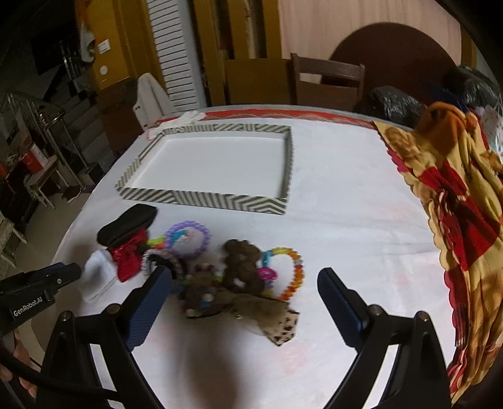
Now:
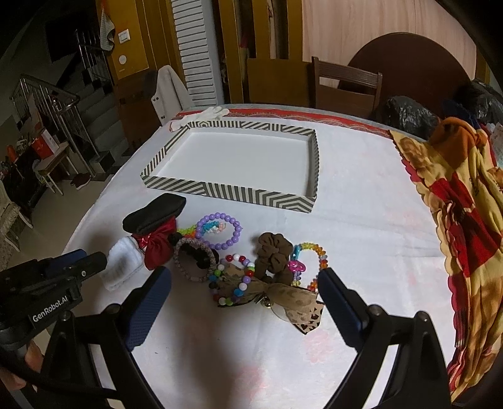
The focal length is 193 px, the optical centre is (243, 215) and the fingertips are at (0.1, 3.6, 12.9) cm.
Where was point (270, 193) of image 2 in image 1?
[239, 197]
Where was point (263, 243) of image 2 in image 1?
[229, 251]
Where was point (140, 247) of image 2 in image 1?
[114, 259]
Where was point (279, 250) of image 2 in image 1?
[247, 258]
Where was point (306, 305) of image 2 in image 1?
[277, 316]
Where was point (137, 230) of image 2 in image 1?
[108, 242]
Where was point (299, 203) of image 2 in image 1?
[270, 205]
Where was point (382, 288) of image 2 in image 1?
[369, 292]
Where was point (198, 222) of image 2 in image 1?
[167, 232]
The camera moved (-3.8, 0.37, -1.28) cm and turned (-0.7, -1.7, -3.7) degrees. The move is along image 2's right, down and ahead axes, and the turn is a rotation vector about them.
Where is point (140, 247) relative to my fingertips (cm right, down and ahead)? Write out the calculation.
Same point in image 1: (114, 259)
Lens distortion: too large to triangulate
Depth by eye ≈ 26.5 cm
Right of the camera ≈ -15.8 cm
Down from the camera ≈ 4.9 cm
Offset = (right, down, depth) - fingertips = (-15.8, 4.9, 26.5) - (0.1, 3.6, 12.9) = (-15.9, 1.3, 13.6) cm
Is that point where the fingertips would close? no
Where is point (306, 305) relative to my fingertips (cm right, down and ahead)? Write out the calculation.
Same point in image 1: (277, 316)
Lens distortion: too large to triangulate
Depth by eye ≈ 18.5 cm
Right of the camera ≈ 7.0 cm
Down from the camera ≈ 9.9 cm
Offset = (right, down, depth) - fingertips = (7.0, 9.9, 18.5) - (0.1, 3.6, 12.9) = (6.9, 6.3, 5.6) cm
Is that point where the fingertips would close? no
